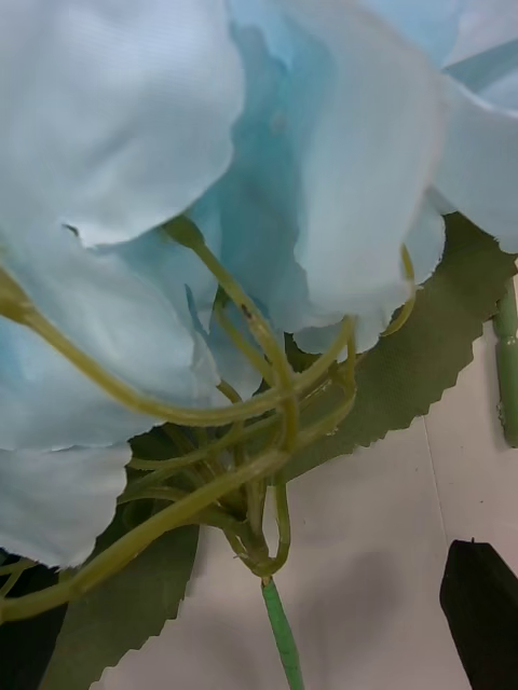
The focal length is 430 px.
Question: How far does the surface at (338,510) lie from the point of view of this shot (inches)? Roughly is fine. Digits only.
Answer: 5

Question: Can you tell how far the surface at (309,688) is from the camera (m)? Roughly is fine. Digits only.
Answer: 0.12

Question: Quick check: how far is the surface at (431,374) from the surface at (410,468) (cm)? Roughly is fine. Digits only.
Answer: 3

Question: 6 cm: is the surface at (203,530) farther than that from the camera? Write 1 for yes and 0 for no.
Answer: 1

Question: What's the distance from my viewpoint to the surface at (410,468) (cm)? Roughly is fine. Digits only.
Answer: 12

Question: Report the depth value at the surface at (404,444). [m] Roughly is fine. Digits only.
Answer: 0.12

